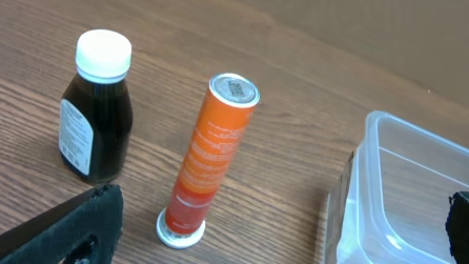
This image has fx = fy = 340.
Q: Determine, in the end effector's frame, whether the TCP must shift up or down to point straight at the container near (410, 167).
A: It's down in the gripper's frame.
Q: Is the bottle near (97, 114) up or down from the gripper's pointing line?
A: Move down.
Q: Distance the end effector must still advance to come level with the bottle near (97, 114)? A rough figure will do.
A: About 11 centimetres.
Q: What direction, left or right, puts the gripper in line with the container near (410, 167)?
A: Right, as far as I can tell.
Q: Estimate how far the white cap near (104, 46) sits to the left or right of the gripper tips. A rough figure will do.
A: Approximately 11 centimetres to the left.
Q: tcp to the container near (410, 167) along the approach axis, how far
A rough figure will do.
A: The container near (410, 167): 16 centimetres.
